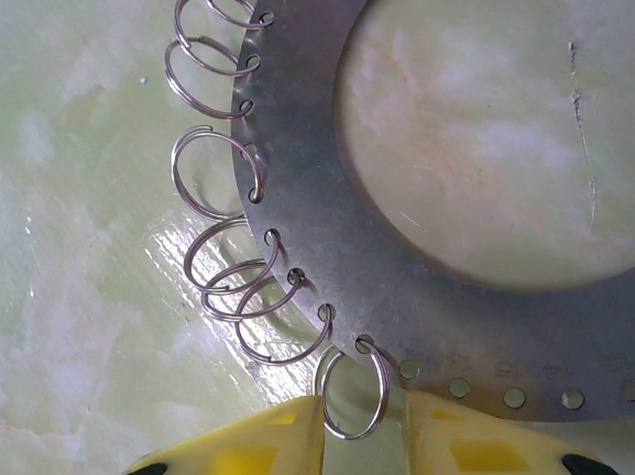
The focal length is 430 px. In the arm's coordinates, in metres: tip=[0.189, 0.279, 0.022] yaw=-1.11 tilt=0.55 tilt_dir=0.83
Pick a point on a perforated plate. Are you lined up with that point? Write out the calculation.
Perforated plate: pixel (605, 348)
Where the gripper would land: (372, 400)
Gap right in the picture ≈ 0.050 m
Gap up in the picture ≈ 0.014 m
Picture right, in the arm's axes = (cos(yaw), sin(yaw)) = (cos(-1.11), sin(-1.11)) = (0.445, -0.896)
Picture up, in the arm's axes = (-sin(yaw), cos(yaw)) = (0.896, 0.445)
Move = gap right * picture right + gap up * picture up = 0.050 * (0.445, -0.896) + 0.014 * (0.896, 0.445) = (0.035, -0.039) m
New position = tip + move = (0.189, 0.279) + (0.035, -0.039) = (0.224, 0.240) m
Length of the move = sqrt(0.035^2 + (-0.039)^2) = 0.052 m
Lined up (within 0.02 m)? 0.052 >= 0.02, so no
